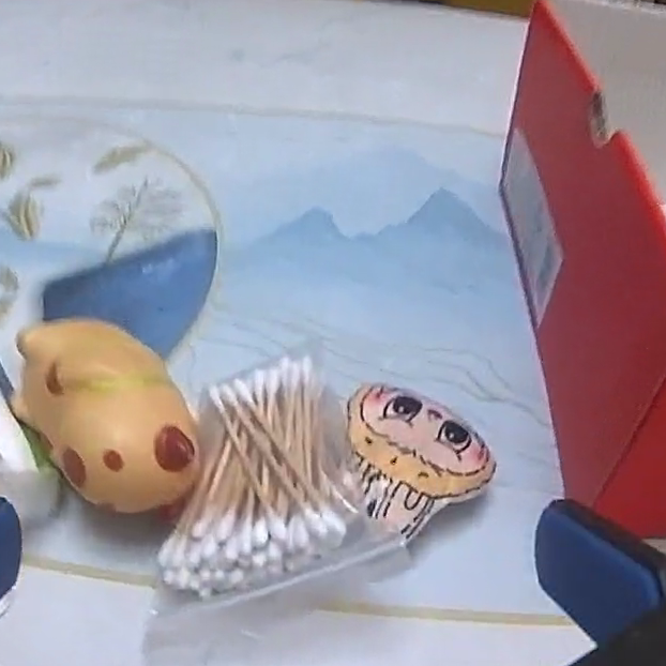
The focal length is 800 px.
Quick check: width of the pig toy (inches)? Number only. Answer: 1.9
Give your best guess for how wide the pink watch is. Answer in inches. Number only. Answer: pink watch not visible
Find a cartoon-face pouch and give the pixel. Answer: column 418, row 456
